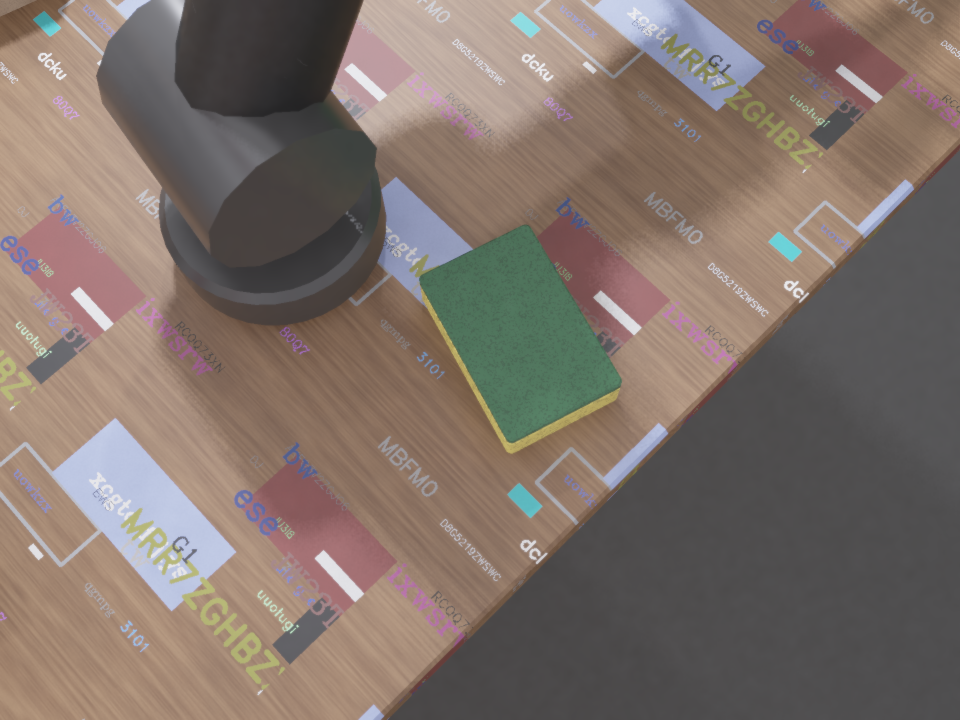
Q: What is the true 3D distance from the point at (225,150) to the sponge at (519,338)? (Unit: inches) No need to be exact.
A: 6
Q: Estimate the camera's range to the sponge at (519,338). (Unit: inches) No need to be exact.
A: 21
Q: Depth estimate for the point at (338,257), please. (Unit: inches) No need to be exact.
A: 21
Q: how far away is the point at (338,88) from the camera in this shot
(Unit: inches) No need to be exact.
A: 23
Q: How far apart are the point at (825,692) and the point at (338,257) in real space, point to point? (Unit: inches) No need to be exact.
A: 32
